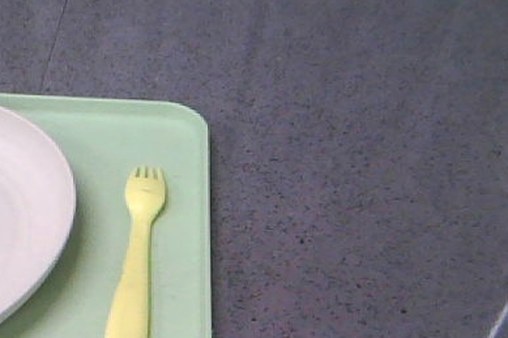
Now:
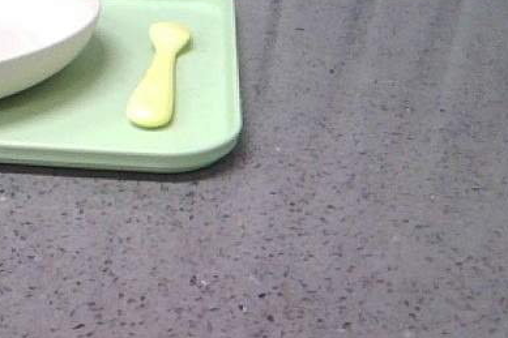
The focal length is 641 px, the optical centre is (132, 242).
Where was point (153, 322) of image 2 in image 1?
out of view
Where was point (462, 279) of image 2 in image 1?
out of view
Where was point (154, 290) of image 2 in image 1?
out of view
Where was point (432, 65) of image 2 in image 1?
[400, 226]
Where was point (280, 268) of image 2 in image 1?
out of view
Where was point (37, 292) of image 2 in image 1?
out of view
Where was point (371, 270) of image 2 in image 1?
out of view
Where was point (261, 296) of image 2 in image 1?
out of view
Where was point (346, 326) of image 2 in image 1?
out of view
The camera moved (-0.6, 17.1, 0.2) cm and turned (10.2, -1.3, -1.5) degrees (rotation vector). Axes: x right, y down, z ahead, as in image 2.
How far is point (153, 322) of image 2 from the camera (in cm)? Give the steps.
Match in image 1: out of view, so can't triangulate
Depth by eye ≈ 20.3 cm
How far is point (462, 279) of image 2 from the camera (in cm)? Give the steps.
Match in image 1: out of view, so can't triangulate
Depth by eye ≈ 22.2 cm
